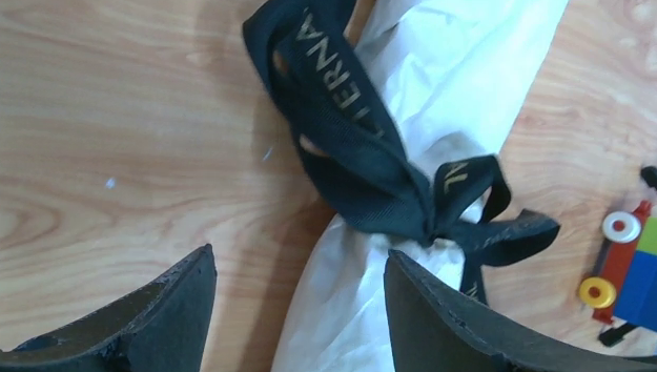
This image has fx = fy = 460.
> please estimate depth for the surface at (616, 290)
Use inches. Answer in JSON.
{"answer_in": 16.7}
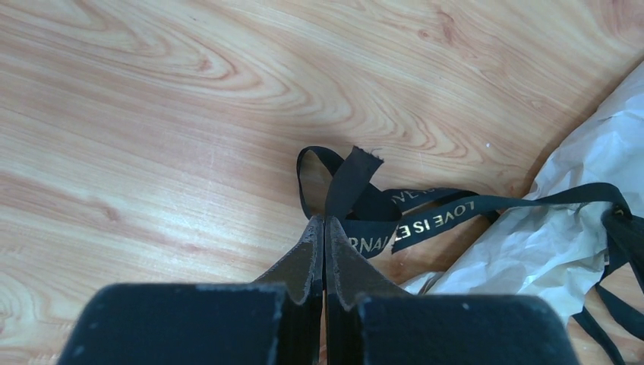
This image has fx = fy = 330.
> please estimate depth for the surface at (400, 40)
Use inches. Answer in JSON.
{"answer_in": 9.4}
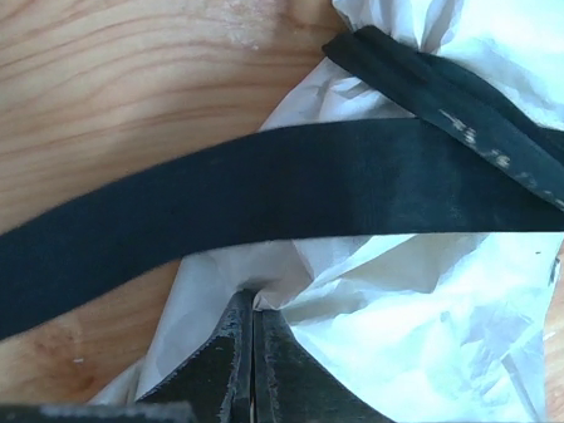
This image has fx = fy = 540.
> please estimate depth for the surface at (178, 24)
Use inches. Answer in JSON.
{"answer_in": 5.0}
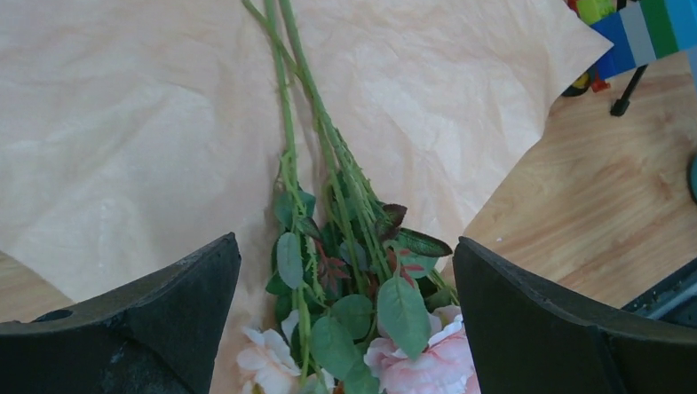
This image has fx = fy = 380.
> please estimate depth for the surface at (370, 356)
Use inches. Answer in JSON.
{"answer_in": 9.5}
